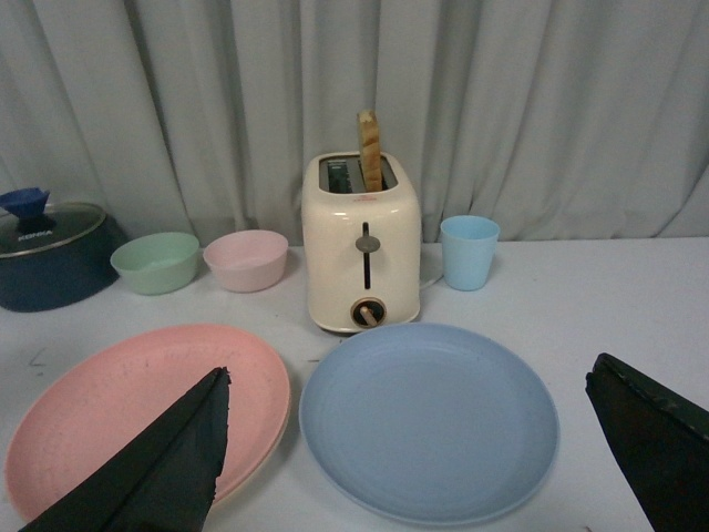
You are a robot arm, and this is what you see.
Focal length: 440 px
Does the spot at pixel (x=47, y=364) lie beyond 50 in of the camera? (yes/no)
no
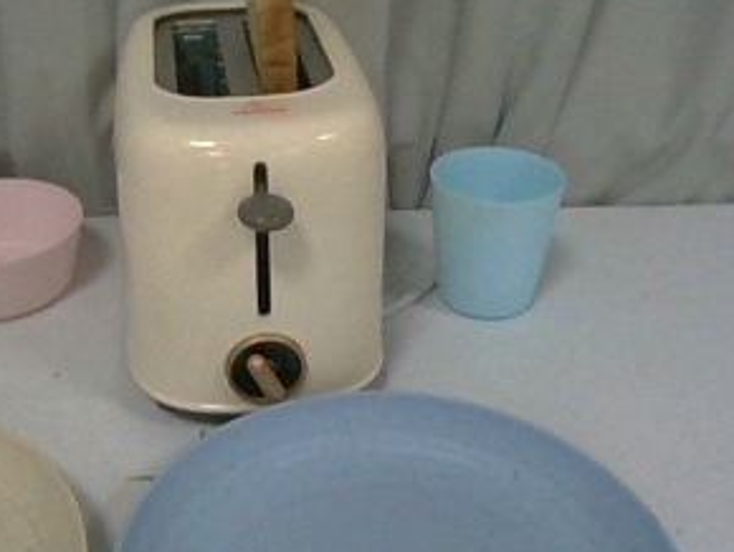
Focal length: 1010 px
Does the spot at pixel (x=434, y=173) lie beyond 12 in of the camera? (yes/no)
yes
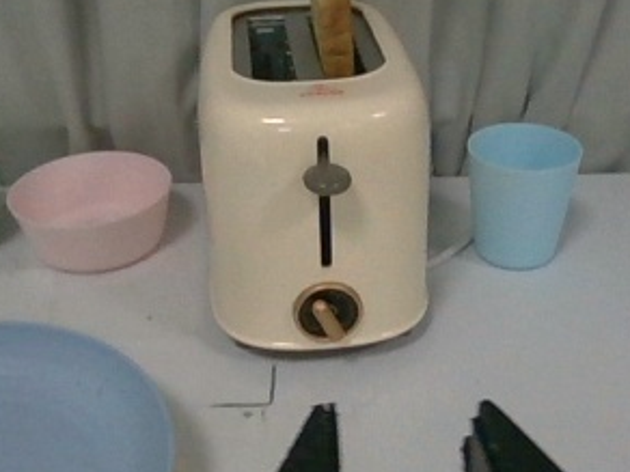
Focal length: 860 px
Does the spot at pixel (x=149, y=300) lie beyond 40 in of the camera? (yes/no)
no
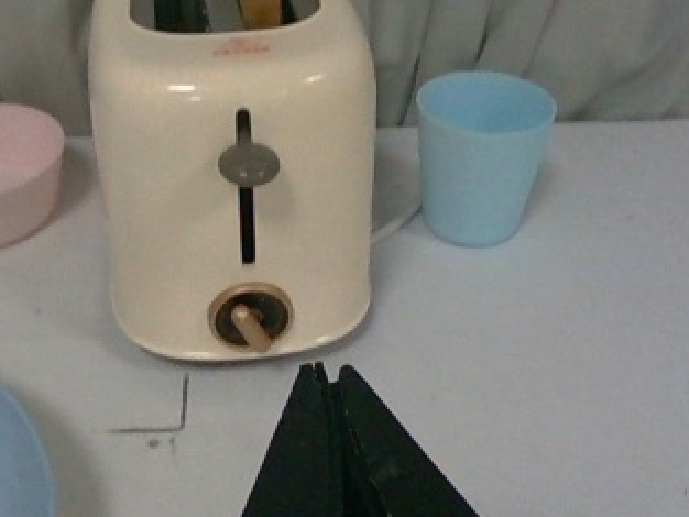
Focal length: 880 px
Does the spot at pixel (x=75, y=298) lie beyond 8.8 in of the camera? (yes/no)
yes
